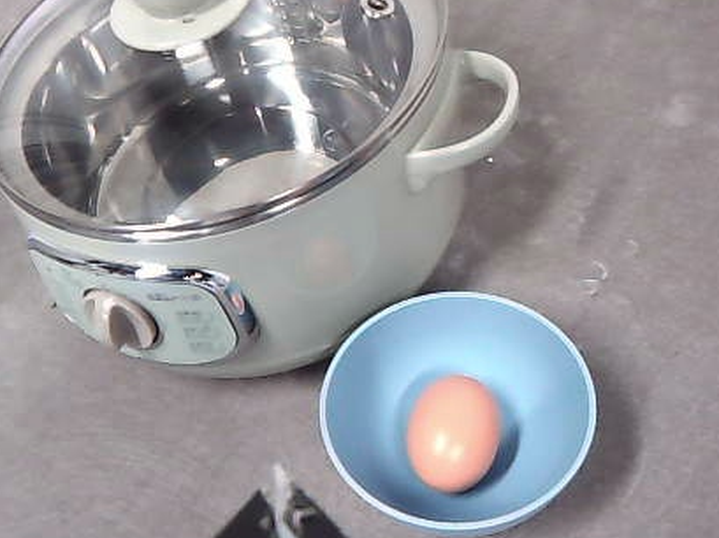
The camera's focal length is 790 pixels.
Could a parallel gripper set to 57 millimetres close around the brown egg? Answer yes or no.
yes
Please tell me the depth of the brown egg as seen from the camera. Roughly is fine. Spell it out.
three hundred sixty-eight millimetres
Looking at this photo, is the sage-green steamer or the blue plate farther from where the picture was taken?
the sage-green steamer
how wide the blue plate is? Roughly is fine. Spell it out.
one hundred twenty millimetres
